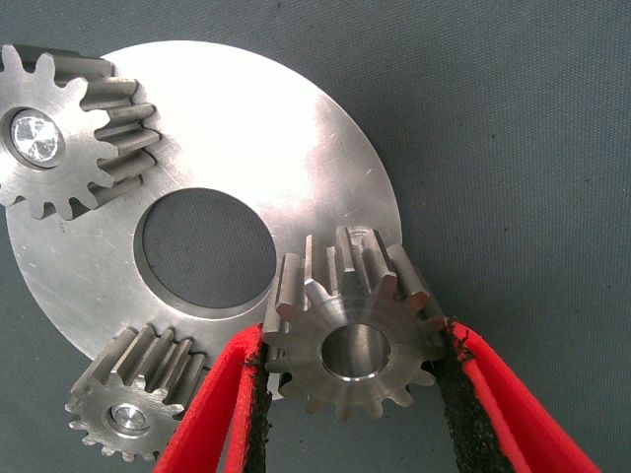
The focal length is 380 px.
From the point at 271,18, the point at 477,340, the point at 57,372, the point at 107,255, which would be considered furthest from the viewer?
the point at 57,372

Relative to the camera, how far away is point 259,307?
142mm

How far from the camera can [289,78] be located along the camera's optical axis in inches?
4.38

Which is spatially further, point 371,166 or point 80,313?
point 80,313

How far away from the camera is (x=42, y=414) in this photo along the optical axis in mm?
173

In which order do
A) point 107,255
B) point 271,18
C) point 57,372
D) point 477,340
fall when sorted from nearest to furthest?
point 477,340, point 271,18, point 107,255, point 57,372

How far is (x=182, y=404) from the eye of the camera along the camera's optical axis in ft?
0.41

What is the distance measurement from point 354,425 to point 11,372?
0.502 ft

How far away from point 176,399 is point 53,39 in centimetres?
12.0

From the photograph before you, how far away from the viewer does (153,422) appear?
12.7cm

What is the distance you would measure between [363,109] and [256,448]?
0.322 ft

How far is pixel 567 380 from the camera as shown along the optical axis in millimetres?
161

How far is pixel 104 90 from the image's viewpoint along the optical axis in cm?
9.5

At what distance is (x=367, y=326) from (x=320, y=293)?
0.055ft

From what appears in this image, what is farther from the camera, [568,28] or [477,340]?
[568,28]

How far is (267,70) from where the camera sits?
110mm

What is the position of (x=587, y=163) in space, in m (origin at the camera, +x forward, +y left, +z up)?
(0.126, -0.090, 0.027)

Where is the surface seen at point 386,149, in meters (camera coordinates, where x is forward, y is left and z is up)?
(0.124, -0.022, 0.031)

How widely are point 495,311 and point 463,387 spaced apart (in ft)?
0.27

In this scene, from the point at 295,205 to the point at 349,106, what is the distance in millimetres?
36

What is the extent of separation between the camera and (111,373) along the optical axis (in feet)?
0.39

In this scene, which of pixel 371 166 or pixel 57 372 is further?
pixel 57 372

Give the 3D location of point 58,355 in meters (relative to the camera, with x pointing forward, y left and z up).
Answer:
(0.159, 0.110, -0.047)
